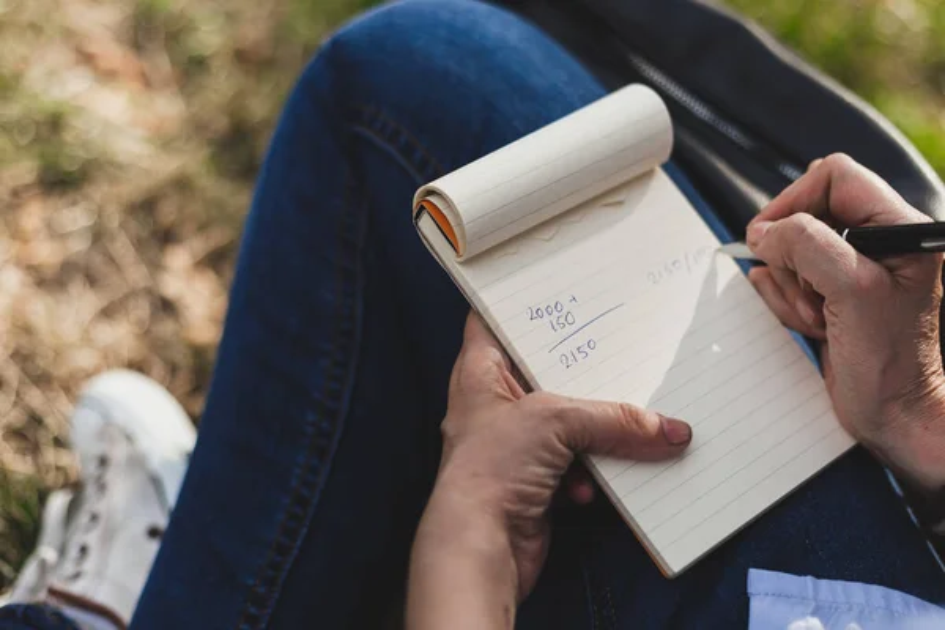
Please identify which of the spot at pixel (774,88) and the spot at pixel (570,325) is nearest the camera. the spot at pixel (570,325)
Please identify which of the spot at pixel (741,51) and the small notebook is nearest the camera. the small notebook
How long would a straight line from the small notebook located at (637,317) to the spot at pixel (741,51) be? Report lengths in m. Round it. around 0.19 meters
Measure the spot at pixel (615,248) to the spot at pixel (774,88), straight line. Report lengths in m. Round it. around 0.16 meters
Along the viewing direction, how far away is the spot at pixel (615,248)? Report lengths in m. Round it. around 0.57 meters
